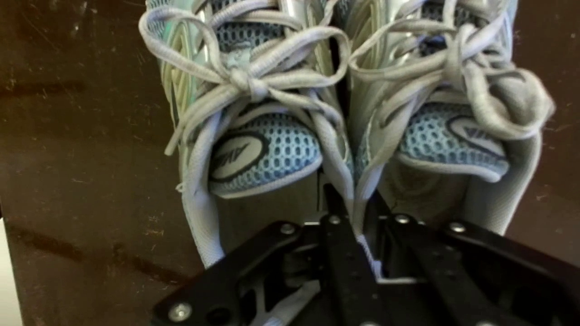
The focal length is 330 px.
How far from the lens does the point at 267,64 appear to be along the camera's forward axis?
13.4 cm

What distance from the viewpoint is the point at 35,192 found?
0.257m

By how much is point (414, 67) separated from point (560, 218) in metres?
0.221

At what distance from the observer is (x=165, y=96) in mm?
232

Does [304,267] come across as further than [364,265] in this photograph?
Yes

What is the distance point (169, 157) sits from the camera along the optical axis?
0.247 m

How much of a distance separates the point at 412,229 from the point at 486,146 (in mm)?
43

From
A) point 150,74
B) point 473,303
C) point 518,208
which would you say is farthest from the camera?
point 518,208

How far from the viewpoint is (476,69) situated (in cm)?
12.1

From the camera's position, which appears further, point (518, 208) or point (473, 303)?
point (518, 208)

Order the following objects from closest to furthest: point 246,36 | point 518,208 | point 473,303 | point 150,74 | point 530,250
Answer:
1. point 473,303
2. point 530,250
3. point 246,36
4. point 150,74
5. point 518,208

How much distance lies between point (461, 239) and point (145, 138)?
0.213m

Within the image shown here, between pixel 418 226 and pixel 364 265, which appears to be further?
pixel 418 226

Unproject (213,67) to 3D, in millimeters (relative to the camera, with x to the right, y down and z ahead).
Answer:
(-32, -40, 137)

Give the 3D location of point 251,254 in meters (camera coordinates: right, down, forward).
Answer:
(-0.013, 0.028, 0.105)

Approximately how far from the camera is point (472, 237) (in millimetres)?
114

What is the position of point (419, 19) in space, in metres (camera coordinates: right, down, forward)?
(0.052, -0.059, 0.134)

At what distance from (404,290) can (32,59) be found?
0.885 ft

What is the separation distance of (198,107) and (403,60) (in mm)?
85

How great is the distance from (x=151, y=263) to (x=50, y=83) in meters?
0.154

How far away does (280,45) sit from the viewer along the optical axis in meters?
0.136

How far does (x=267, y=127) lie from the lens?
0.141 meters

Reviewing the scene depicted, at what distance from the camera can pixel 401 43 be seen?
0.137 m
